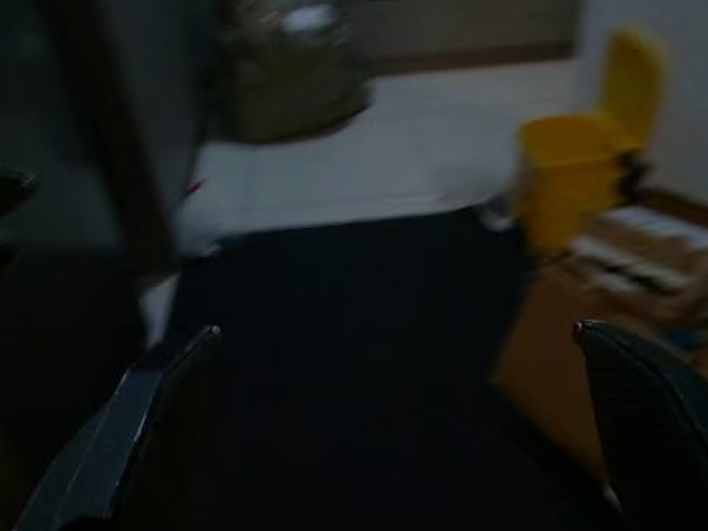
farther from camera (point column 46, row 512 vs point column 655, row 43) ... Point column 655, row 43.
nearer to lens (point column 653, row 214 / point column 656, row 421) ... Point column 656, row 421.
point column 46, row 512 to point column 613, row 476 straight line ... 84 millimetres.
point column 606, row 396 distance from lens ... 104 millimetres.
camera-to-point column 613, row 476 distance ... 100 millimetres.
